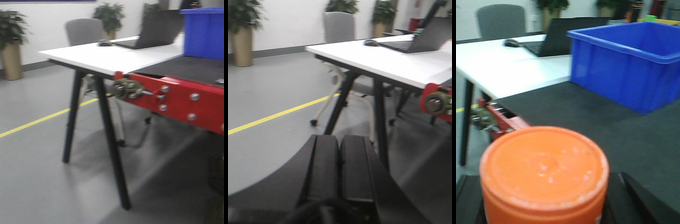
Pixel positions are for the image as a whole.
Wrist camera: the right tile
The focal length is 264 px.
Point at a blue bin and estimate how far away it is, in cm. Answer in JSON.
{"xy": [636, 59], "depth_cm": 74.0}
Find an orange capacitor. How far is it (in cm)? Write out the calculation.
Position in the image: (544, 187)
Edge pixels: (482, 191), (606, 191)
Size in pixels = 606 - 482 = 124 px
Actual size ≈ 4.1 cm
Depth = focal length × actual size / size in pixels = 264 × 4.1 / 124 = 8.7 cm
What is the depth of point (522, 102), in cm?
86.0
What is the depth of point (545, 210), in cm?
8.0
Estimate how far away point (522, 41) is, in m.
1.570
